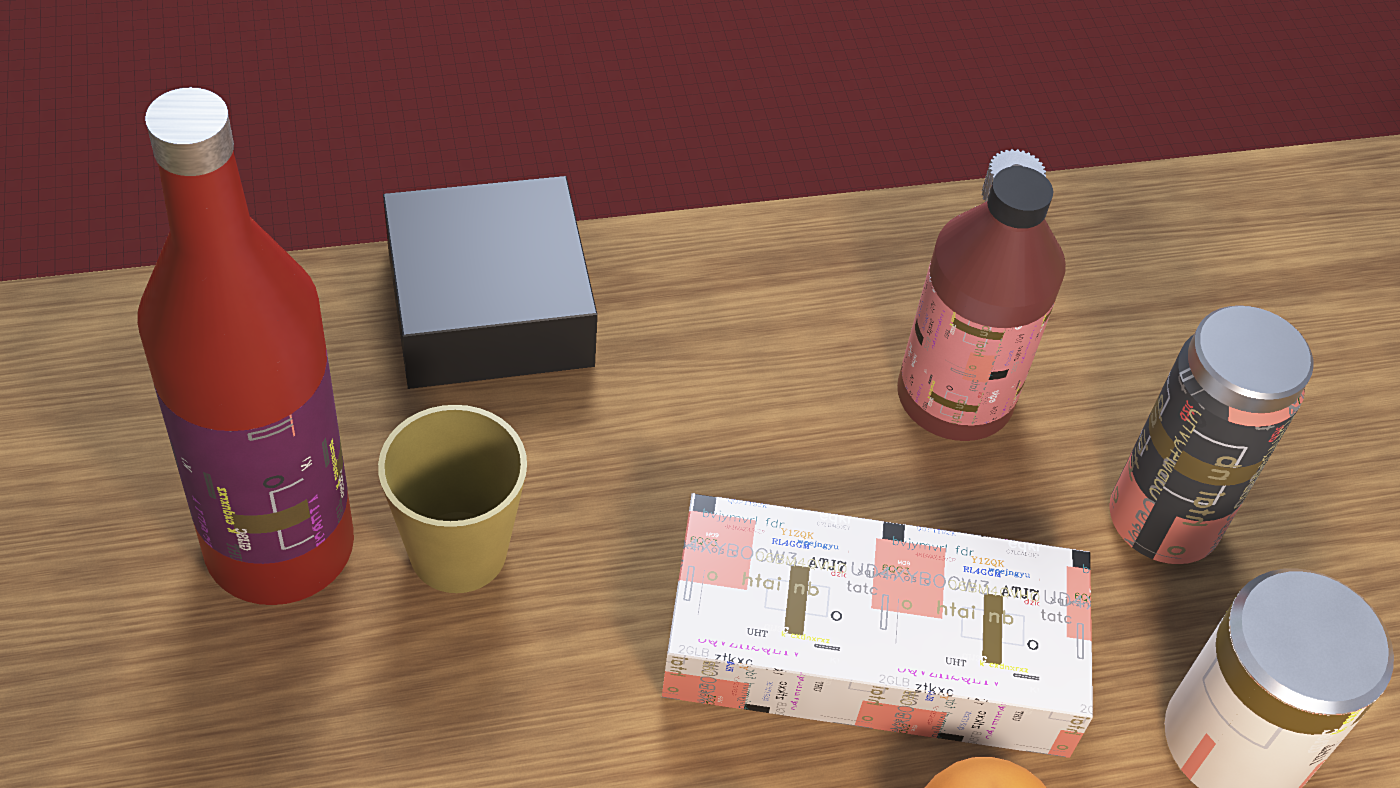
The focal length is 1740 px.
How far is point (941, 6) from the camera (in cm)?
247.4
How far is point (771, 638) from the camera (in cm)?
83.1
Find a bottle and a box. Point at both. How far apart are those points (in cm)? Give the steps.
Bottle: pixel (241, 372), depth: about 72.4 cm
Box: pixel (882, 626), depth: about 84.0 cm
Offset across the image: about 30.4 cm
Depth offset = 84.0 - 72.4 = 11.6 cm
Distance = sqrt(offset across the image^2 + depth offset^2) = sqrt(30.4^2 + 11.6^2) = 32.5 cm
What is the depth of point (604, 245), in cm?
103.3
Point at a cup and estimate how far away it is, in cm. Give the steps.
Position in the image: (454, 485)
Opposite edges: (430, 408), (494, 577)
Span in the image = sqrt((494 - 430)^2 + (577 - 408)^2) = 181 px
Physical span: about 9.2 cm
Distance from the camera = focal length * physical span / span in the image = 1740 * 9.2 / 181 = 88.4 cm
